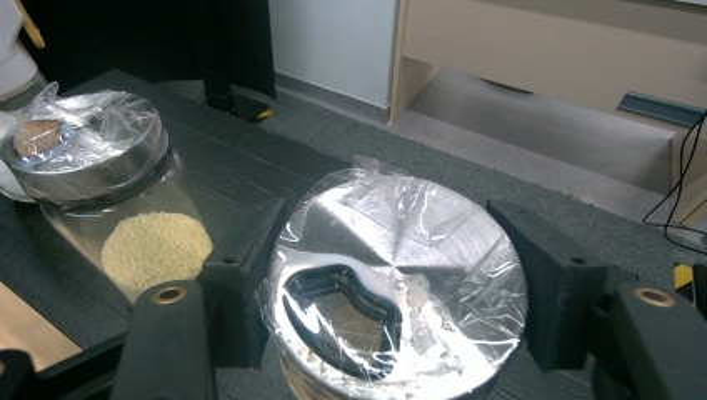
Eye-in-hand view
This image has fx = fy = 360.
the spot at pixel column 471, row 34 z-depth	1.347 m
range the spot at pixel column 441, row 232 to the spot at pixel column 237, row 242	0.048 m
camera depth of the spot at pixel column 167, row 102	0.386 m
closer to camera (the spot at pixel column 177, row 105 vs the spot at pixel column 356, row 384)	the spot at pixel column 356, row 384
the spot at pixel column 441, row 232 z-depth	0.088 m
